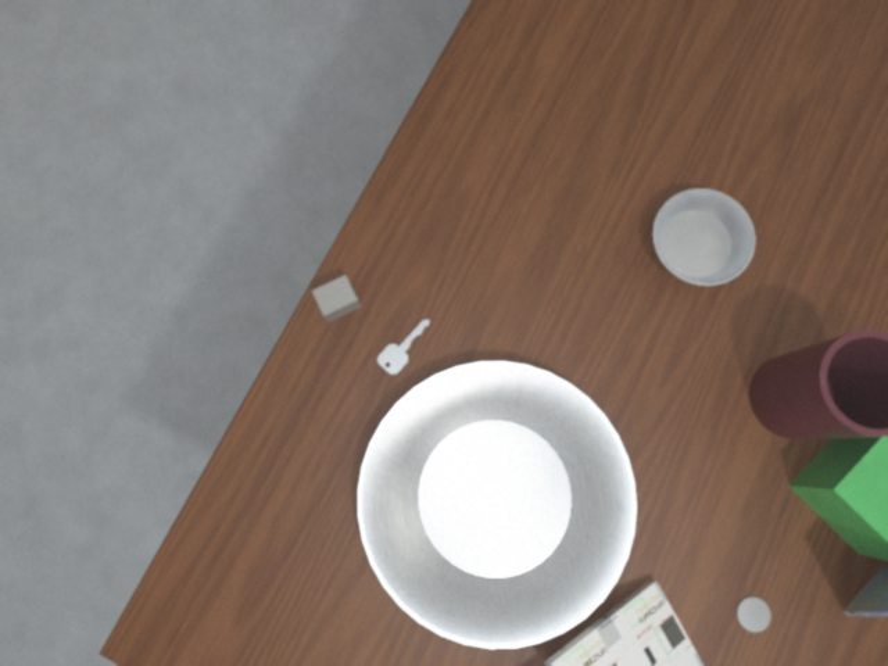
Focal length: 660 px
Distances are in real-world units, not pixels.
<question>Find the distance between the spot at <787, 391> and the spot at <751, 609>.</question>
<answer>15.9 cm</answer>
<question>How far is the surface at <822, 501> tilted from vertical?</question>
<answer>0 degrees</answer>
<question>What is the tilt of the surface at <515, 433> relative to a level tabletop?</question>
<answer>0 degrees</answer>
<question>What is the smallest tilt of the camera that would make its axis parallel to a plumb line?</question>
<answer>11 degrees</answer>
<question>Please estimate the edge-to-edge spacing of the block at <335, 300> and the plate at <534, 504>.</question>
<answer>7.8 cm</answer>
